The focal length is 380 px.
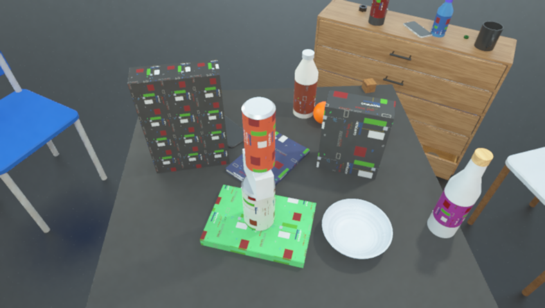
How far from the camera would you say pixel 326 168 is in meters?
0.95

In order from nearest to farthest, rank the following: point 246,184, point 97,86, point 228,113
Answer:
point 246,184 → point 228,113 → point 97,86

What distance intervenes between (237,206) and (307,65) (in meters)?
0.41

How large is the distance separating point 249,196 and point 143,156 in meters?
0.40

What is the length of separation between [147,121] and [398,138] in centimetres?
64.9

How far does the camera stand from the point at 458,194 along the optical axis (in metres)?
0.72

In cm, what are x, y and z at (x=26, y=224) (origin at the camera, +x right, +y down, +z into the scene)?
(-122.3, 35.0, 188.8)

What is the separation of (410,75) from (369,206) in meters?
1.21

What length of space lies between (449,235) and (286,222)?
351mm

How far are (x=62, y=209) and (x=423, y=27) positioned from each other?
2.02 m

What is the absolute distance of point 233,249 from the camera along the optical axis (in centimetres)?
78.3

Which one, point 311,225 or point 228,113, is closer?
point 311,225

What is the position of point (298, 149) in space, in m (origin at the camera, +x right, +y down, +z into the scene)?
(0.068, -0.011, 0.985)

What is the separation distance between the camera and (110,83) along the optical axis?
8.866 feet

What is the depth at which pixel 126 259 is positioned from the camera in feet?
2.56

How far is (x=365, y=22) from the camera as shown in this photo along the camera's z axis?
72.67 inches

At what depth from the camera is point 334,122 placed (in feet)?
2.75

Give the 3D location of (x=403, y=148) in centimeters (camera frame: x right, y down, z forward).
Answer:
(34.8, -1.4, 100.6)

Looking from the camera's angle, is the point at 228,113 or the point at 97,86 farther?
the point at 97,86

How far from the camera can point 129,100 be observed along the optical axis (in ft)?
8.44

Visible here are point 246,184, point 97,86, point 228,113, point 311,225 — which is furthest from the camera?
point 97,86

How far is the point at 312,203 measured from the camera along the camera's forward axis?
85.3 centimetres
